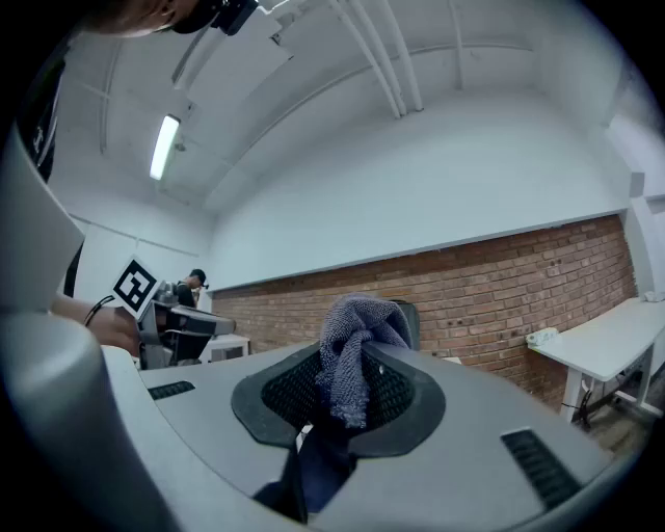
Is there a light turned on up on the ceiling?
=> Yes, a long ceiling light is on.
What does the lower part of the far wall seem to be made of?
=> Reddish-brown bricks.
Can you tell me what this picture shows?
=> It's a wide, fisheye view of a room where a bunched-up grey-blue cloth sits on a dark object on a light grey surface, with white tables and another person in the background.
I need the actual distance from the point at 351,334 to the spot at 270,198, not the on-screen one. Give it in m.
=> roughly 2.048 m
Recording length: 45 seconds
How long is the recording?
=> The recording is 45 seconds long.
Am I right that the point at 351,334 is closer to the camera than the spot at 431,189, or not? (yes/no)
=> yes
depth of the spot at 270,198
Give it in m.
=> roughly 1.751 m
